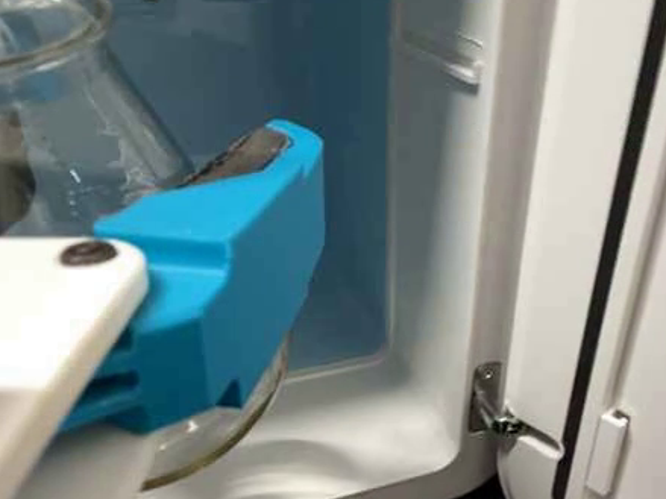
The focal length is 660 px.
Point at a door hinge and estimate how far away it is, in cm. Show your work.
Pixel: (487, 417)
Edges: (474, 368), (501, 436)
Span in the image = √((501 - 474)² + (436 - 368)²) = 73 px
True span ≈ 2.8 cm
Depth = focal length × true span / span in the image = 660 × 2.8 / 73 = 25.3 cm
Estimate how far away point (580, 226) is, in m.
0.207
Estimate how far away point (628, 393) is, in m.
0.220
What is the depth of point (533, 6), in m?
0.191
